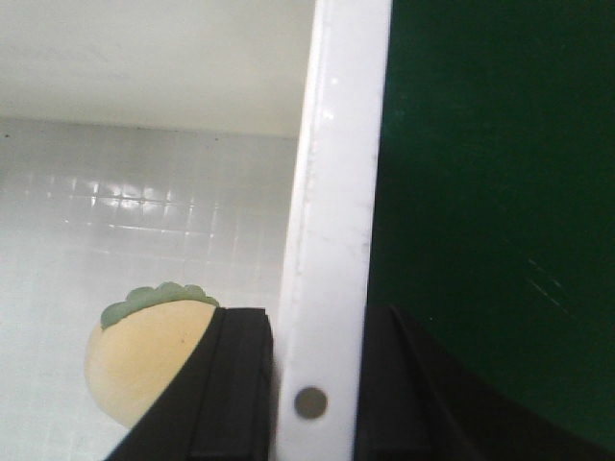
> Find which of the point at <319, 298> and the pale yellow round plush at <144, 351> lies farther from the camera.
the pale yellow round plush at <144, 351>
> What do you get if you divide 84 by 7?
84 divided by 7 is 12.
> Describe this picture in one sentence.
Two black gripper fingers are on either side of a long white rim, with a pale yellow, green-edged soft-looking object on a white surface to the left and a dark green area to the right.
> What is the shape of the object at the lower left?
Roundish, with a bumpy top edge
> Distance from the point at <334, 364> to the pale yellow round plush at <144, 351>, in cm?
19.9 cm
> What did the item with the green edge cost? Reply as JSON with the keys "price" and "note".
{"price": null, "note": "The photo doesn't show what it cost, so I can't tell."}
